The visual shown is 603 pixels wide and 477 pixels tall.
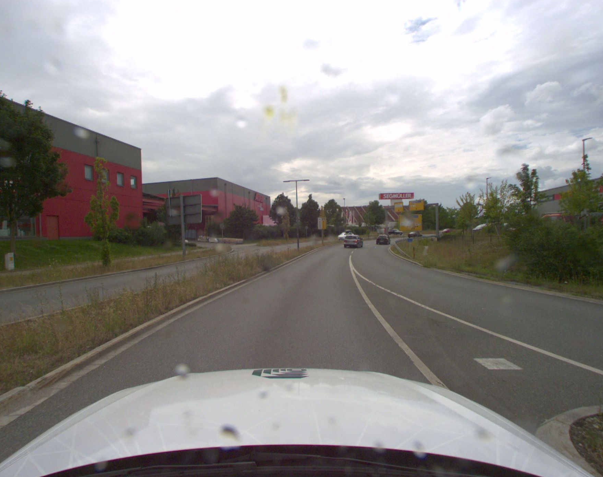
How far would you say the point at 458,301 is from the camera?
926 centimetres

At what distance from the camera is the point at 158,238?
32.8 m

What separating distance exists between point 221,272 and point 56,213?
24.1 metres

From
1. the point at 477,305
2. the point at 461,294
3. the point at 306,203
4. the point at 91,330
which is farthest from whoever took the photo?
the point at 306,203

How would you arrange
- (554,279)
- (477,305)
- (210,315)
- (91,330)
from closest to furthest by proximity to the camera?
(91,330) < (210,315) < (477,305) < (554,279)

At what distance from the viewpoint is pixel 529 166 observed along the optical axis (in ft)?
99.3

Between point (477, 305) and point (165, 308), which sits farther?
point (477, 305)

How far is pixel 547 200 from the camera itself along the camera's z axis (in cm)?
2990

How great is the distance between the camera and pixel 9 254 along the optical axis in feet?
64.4

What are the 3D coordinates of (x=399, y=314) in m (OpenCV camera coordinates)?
(2.06, 1.61, 7.38)

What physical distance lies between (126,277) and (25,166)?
9.74 metres

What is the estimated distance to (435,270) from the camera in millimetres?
19483

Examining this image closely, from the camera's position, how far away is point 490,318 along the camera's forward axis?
725 cm

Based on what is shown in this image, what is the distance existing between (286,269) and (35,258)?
1637 centimetres

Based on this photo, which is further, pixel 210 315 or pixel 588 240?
pixel 588 240

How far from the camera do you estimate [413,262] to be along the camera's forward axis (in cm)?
2368

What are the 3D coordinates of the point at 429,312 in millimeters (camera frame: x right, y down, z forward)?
(2804, 1631, 7672)

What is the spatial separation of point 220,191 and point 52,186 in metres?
43.7

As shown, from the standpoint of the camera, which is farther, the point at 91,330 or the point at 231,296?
the point at 231,296

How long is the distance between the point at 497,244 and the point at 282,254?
15194 mm

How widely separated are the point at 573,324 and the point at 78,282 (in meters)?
15.6

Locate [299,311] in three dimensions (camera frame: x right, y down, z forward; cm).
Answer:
(-7, 163, 754)

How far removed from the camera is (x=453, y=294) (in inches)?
418
